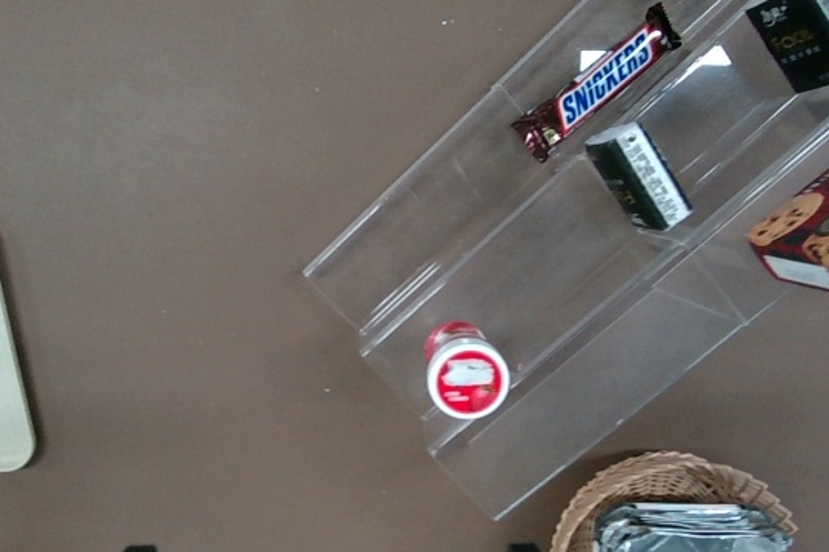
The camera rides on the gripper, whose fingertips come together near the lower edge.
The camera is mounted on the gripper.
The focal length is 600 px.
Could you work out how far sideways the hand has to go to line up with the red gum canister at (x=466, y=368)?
Right: 3 inches

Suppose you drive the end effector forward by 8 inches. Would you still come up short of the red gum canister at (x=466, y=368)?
Yes

